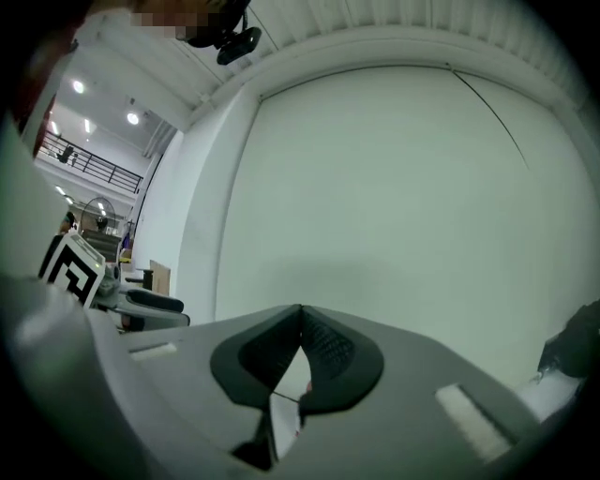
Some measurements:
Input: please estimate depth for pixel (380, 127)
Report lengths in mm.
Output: Pixel (380, 127) has a depth from the camera of 496 millimetres.
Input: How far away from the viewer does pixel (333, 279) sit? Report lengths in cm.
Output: Looking through the camera, pixel (333, 279) is about 46.1 centimetres away.
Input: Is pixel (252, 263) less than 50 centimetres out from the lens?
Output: no
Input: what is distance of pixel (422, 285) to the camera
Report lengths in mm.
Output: Pixel (422, 285) appears at a camera distance of 345 millimetres.
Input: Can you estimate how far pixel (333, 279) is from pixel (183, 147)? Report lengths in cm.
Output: The segment joining pixel (183, 147) and pixel (333, 279) has a length of 189.6 centimetres.
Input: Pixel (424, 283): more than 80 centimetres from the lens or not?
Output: no
